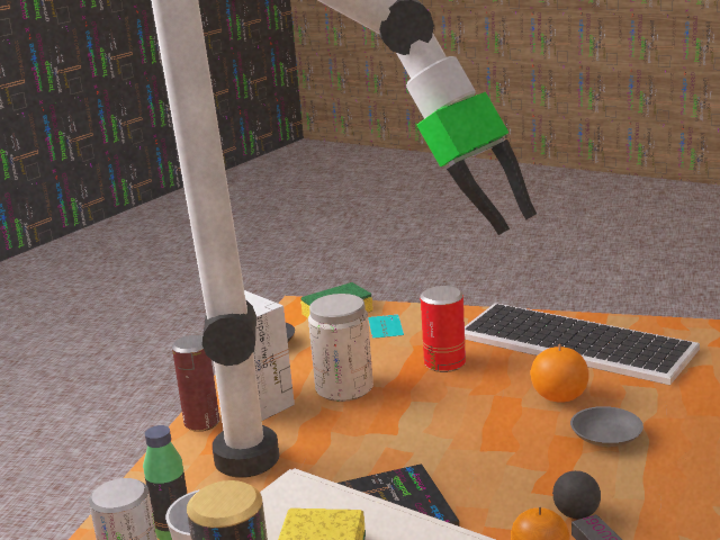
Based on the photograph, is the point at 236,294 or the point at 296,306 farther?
the point at 296,306

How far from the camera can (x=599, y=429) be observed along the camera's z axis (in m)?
1.427

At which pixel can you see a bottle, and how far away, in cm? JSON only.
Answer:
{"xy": [162, 476], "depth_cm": 123.0}

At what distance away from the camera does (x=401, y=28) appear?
1305mm

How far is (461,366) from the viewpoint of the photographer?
1625 millimetres

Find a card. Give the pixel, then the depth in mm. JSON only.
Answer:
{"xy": [385, 326], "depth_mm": 1790}

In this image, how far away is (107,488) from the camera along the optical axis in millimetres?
1161

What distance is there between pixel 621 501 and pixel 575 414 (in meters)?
0.182

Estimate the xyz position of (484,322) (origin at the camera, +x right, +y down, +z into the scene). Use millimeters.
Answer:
(209, 88, 1745)

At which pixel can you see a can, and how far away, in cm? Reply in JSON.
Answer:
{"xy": [196, 384], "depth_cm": 147.3}

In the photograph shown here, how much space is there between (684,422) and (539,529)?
389mm

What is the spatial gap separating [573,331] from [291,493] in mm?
839

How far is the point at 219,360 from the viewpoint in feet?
4.340

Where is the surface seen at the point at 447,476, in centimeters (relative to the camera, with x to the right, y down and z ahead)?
(11.4, 26.9, 135.3)

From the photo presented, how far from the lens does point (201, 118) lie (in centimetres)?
122.1

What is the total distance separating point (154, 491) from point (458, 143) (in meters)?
0.561

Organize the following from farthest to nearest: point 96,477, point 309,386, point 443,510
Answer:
point 96,477
point 309,386
point 443,510

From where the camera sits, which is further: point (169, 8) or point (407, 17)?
point (407, 17)

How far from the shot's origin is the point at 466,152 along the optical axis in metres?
1.299

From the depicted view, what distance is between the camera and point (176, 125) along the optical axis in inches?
48.43
